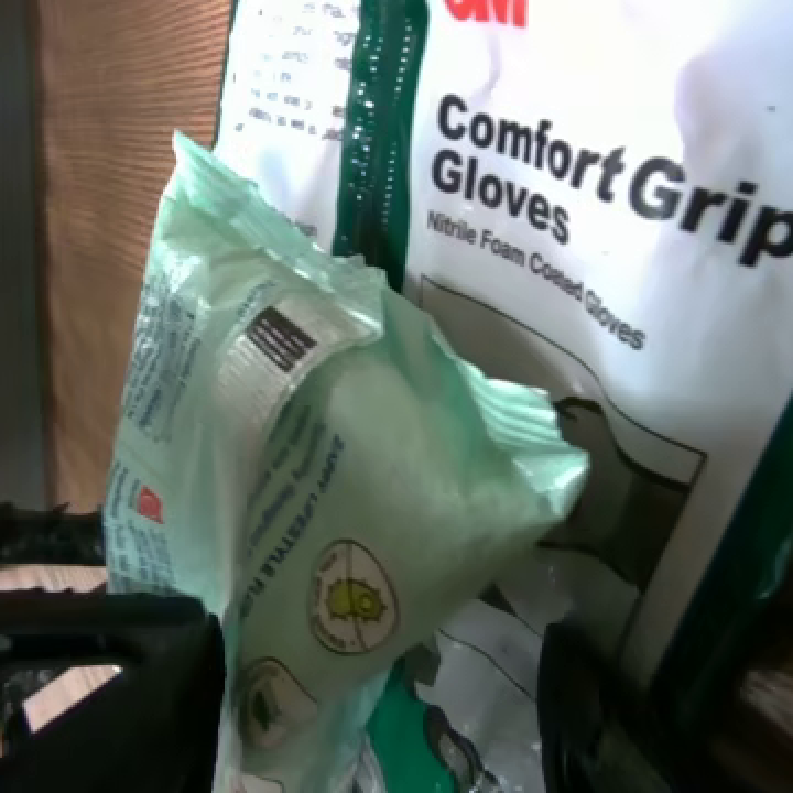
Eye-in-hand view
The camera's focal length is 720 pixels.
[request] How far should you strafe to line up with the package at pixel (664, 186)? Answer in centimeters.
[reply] 2.8 cm right.
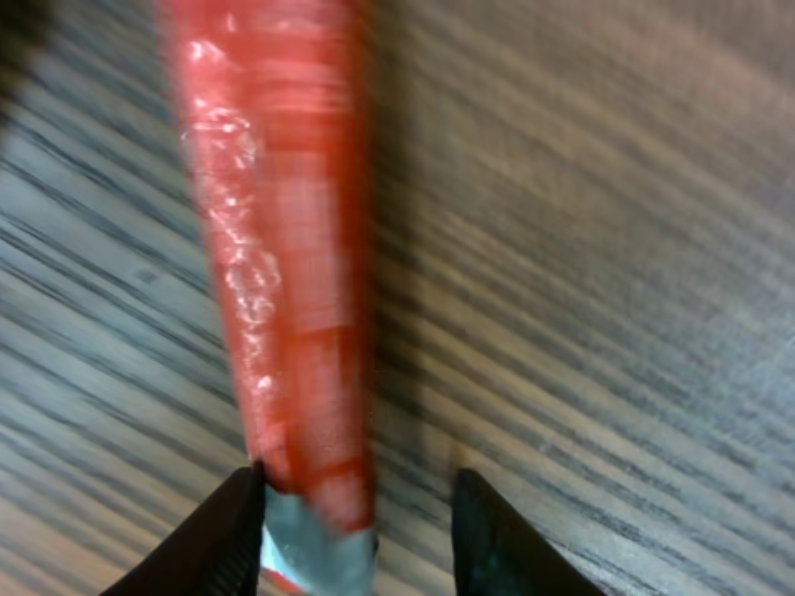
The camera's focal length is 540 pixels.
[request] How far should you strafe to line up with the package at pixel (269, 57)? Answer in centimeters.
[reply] 1.1 cm left.
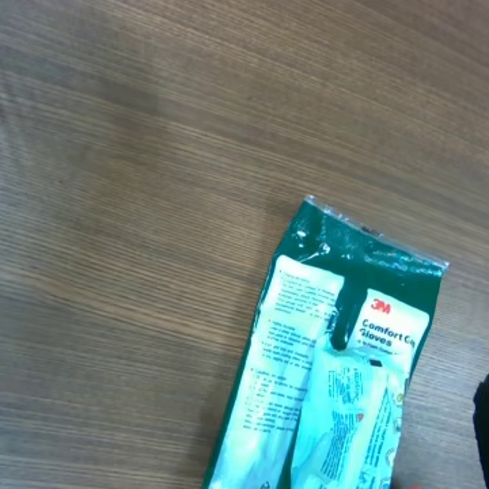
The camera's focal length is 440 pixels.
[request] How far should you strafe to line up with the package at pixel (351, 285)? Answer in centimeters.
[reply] 7.5 cm right.
